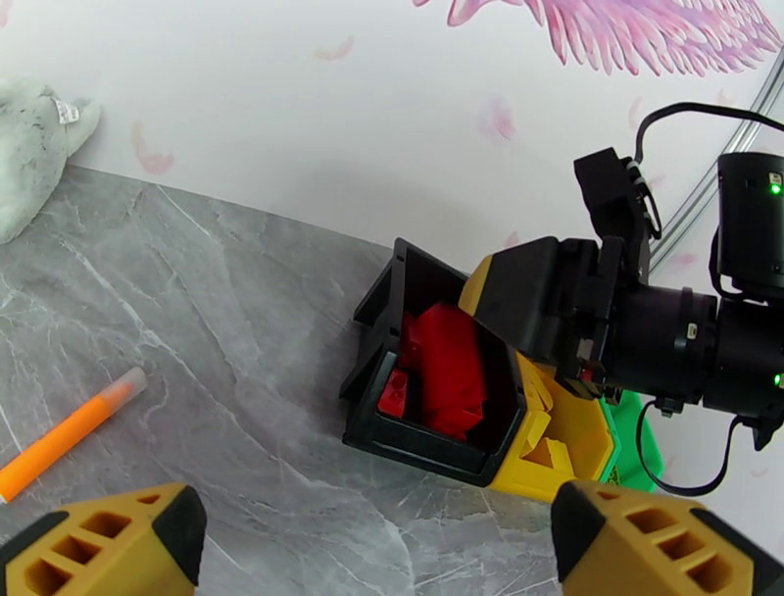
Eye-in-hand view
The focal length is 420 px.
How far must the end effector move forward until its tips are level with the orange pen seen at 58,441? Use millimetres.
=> About 51 mm
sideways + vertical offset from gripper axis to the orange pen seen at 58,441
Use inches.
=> Left by 7.0 in; down by 2.1 in
